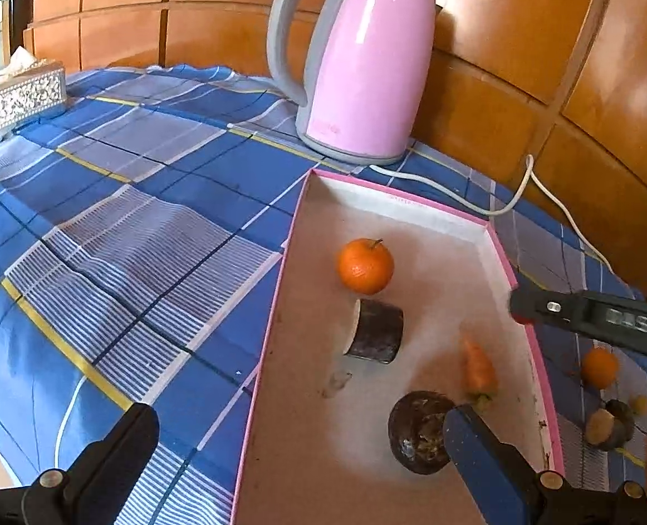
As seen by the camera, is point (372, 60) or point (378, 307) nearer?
point (378, 307)

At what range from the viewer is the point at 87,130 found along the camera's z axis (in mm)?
367

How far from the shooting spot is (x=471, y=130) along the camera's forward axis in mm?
486

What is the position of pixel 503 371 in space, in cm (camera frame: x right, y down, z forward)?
(13.6, 7.7, 22.1)

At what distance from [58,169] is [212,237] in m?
0.234

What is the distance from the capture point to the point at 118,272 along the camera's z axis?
0.207m

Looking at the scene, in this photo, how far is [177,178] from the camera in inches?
12.13

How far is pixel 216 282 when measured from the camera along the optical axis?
223 millimetres

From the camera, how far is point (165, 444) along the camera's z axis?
0.139 metres

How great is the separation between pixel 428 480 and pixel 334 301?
0.130m

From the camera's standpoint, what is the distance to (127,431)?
7.4cm

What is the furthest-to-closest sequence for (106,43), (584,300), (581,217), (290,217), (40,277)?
(106,43)
(581,217)
(290,217)
(40,277)
(584,300)

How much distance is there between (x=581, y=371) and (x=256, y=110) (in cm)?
52.8

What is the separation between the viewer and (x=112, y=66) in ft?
2.195

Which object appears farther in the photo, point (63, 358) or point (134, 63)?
point (134, 63)

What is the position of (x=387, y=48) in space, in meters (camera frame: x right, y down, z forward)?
(0.070, -0.228, 0.306)

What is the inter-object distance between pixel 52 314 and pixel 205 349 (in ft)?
0.365

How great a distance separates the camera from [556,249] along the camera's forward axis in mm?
411

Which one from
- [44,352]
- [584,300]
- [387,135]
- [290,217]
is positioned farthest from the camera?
[387,135]

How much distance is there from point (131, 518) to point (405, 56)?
1.459 ft

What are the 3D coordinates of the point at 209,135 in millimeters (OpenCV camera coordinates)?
(-137, -159, 385)

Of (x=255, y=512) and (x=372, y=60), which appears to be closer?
(x=255, y=512)

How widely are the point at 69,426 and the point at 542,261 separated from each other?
1.605ft
